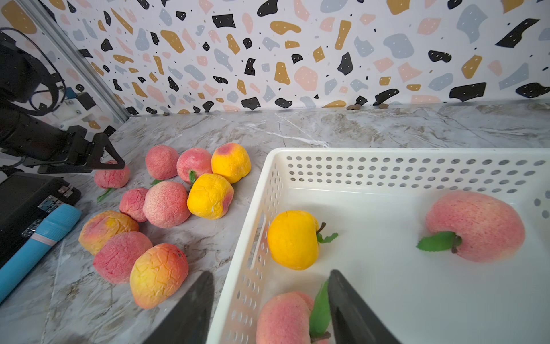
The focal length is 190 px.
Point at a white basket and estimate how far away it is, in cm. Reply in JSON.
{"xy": [440, 299], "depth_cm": 20.8}
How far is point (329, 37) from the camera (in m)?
0.406
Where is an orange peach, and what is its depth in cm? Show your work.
Position in the image: (161, 268)
Edge pixels: (141, 256), (172, 293)
Apparent size = √((172 − 141)² + (293 − 256)²) = 48 px
Real size ≈ 6.0 cm
Depth = focal length × real size ÷ apparent size = 190 × 6.0 ÷ 48 = 23.8 cm
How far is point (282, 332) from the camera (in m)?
0.167
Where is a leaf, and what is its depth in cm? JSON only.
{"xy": [438, 242], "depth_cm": 22.0}
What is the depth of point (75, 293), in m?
0.307
